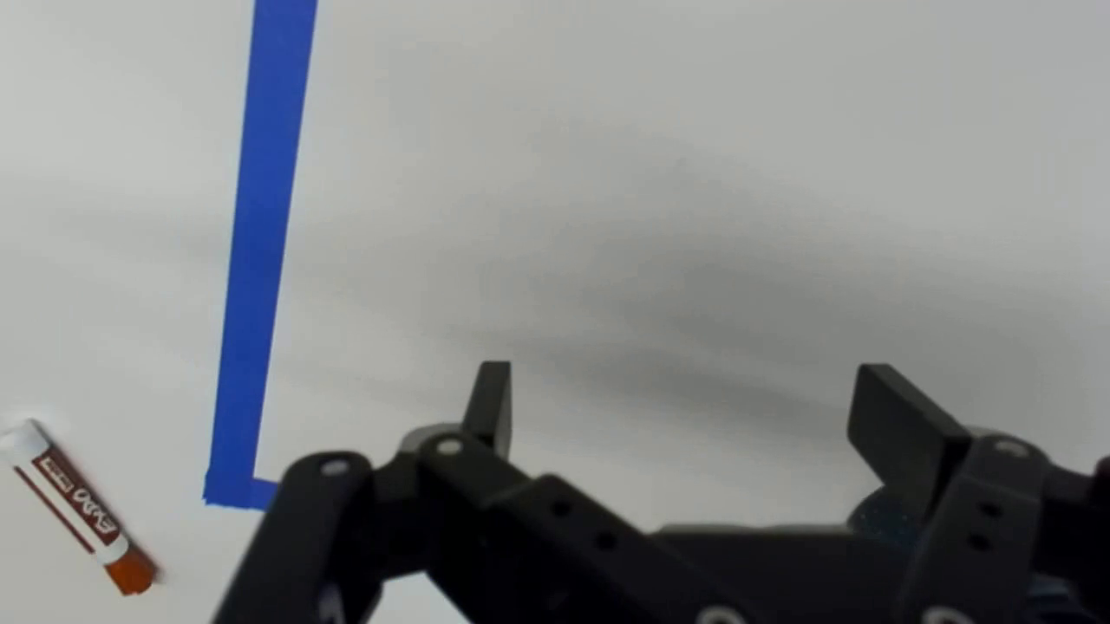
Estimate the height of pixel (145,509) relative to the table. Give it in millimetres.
Its height is 0 millimeters.
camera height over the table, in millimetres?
It's 275 millimeters up.
